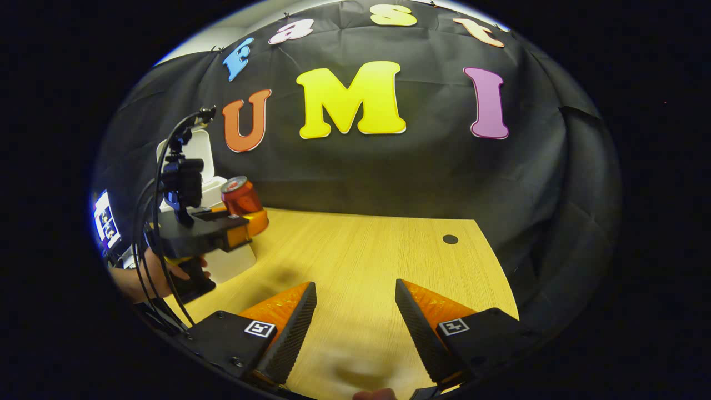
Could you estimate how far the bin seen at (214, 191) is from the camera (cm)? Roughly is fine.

about 32 cm

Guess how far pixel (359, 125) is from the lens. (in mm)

about 497 mm

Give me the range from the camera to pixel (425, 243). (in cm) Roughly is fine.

about 52 cm

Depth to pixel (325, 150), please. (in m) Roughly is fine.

about 0.56 m

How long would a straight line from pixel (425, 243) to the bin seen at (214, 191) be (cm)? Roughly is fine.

about 62 cm

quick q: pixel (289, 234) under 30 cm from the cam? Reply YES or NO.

NO

